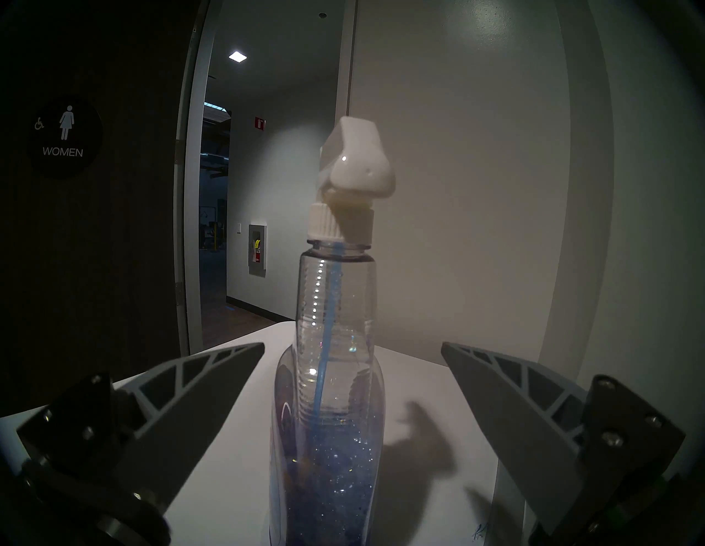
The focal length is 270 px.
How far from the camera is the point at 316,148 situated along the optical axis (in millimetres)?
2475

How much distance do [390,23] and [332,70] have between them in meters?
2.22

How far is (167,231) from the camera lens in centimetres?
109.1

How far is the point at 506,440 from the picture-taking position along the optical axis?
2.71 inches

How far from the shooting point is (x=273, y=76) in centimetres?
243.1

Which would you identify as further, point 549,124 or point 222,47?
point 222,47

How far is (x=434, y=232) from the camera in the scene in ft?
1.64

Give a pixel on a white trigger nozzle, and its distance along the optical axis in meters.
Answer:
(356, 164), 0.093 meters

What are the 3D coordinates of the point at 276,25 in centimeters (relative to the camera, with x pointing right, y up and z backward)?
(-55.9, 185.8, -168.0)

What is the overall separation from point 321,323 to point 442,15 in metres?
0.64

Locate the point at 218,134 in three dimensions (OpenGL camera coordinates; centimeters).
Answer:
(-189.6, 199.1, -354.0)

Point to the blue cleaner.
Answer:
(331,477)

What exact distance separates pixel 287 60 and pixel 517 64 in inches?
98.80

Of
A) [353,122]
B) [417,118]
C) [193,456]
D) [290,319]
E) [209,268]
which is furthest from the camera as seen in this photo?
[209,268]

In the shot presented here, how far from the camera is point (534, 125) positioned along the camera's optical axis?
38.3 cm

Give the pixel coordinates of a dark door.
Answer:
[65,136]

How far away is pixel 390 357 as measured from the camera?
1.548ft

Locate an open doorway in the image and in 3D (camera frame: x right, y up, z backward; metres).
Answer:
[214, 190], at (-2.173, 1.323, -4.047)

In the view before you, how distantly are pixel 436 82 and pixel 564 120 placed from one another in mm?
236

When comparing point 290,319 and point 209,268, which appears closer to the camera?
point 290,319

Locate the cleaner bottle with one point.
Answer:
(331, 381)

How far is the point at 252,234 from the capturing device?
3216 millimetres
